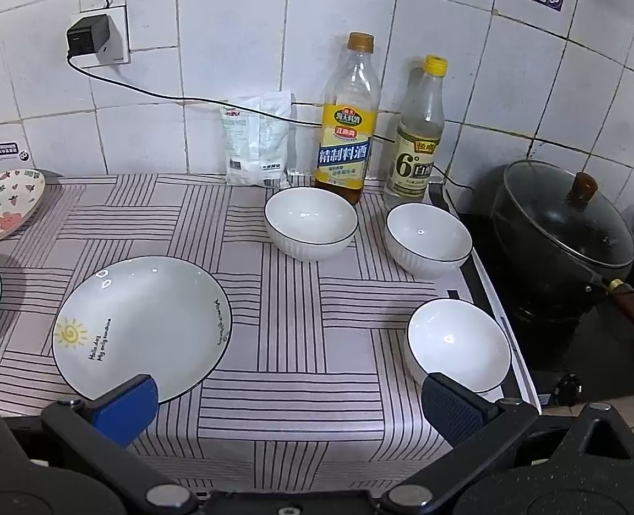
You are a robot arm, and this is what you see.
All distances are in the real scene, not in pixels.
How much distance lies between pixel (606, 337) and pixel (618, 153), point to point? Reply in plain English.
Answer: The distance of pixel (606, 337) from pixel (618, 153) is about 39.4cm.
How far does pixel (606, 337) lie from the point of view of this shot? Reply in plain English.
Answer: Relative to the camera, pixel (606, 337) sits at a depth of 58.1cm.
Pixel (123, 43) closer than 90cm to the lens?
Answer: Yes
